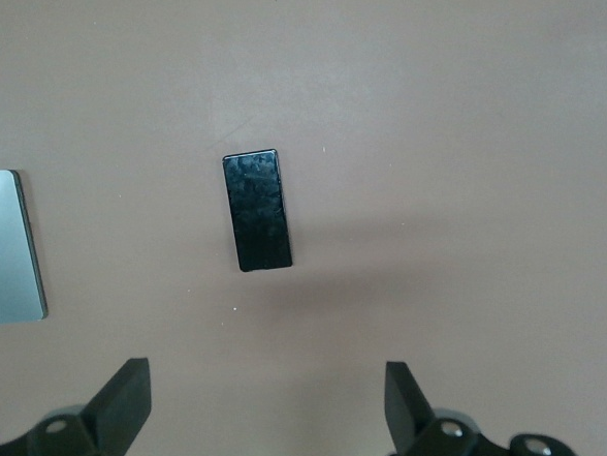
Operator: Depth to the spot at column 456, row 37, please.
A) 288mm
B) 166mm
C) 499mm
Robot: C
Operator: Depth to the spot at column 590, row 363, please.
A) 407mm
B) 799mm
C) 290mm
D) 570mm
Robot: D
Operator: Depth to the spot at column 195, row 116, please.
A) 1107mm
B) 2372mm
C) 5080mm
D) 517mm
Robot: D
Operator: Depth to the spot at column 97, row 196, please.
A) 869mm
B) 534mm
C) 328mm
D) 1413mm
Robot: B
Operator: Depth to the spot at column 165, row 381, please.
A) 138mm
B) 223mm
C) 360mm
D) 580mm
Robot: D
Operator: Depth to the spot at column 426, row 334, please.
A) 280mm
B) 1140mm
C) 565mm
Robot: C
